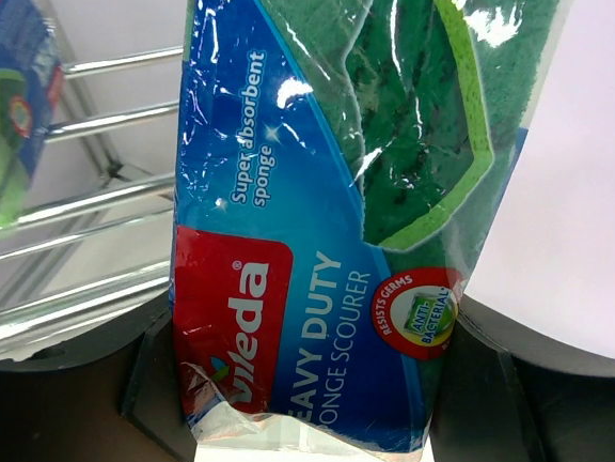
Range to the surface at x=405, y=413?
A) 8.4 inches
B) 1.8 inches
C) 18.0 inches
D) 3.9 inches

D) 3.9 inches

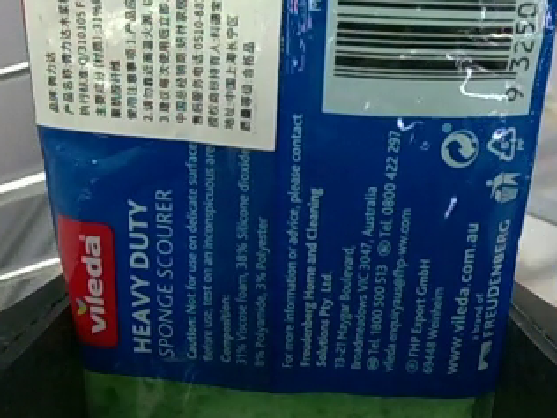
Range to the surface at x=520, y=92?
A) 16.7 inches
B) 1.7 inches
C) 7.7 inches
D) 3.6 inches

D) 3.6 inches

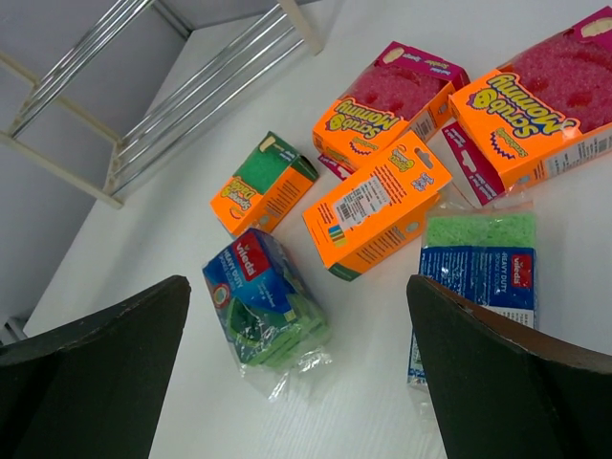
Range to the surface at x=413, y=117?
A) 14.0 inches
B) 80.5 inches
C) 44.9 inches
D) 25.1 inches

A) 14.0 inches

